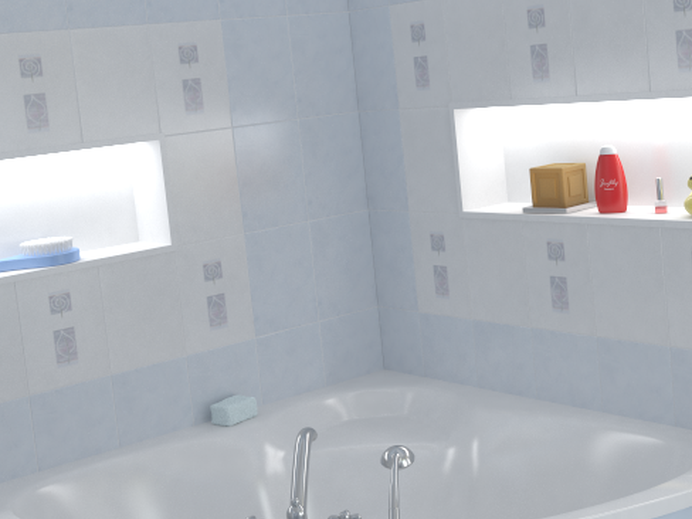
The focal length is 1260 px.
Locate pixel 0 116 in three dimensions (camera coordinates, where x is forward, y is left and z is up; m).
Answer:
(3.44, 0.94, 0.39)

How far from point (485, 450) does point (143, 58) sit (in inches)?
59.5

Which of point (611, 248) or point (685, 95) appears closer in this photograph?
point (685, 95)

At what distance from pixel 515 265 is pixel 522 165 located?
36cm

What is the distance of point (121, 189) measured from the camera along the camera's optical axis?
3.89m

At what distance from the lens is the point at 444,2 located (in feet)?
12.4

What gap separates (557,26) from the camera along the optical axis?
3438 millimetres

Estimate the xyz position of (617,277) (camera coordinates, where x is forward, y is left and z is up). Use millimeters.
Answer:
(3432, -744, -48)

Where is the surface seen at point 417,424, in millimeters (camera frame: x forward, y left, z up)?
(3945, -224, -513)

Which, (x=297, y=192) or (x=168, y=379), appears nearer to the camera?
(x=168, y=379)

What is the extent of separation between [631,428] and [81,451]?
155 centimetres

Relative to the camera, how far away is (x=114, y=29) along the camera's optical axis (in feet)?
11.9

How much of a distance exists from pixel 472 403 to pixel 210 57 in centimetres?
132

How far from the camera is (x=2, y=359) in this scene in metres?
3.49

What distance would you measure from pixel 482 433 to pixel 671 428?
57 cm

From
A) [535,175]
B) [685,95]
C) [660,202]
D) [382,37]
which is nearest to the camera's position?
[685,95]

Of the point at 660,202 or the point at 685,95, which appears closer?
the point at 685,95

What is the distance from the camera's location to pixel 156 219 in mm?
3826

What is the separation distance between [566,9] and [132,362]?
161cm

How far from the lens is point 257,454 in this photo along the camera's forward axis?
148 inches

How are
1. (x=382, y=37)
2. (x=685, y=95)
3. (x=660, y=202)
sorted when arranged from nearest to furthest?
(x=685, y=95) → (x=660, y=202) → (x=382, y=37)

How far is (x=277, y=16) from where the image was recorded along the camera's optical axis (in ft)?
13.0

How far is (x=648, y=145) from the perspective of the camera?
3.50 metres
